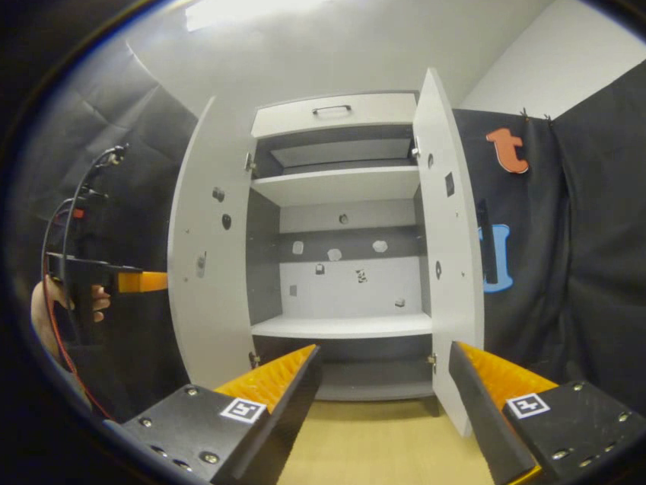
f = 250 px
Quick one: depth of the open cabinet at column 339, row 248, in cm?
Approximately 84.5 cm.
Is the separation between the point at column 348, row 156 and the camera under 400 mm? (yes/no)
No.
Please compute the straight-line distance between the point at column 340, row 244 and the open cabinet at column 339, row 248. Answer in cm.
It's about 1.8 cm.
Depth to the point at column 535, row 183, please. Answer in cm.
It's roughly 69.4 cm from the lens.
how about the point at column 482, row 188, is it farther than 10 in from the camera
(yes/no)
Yes.
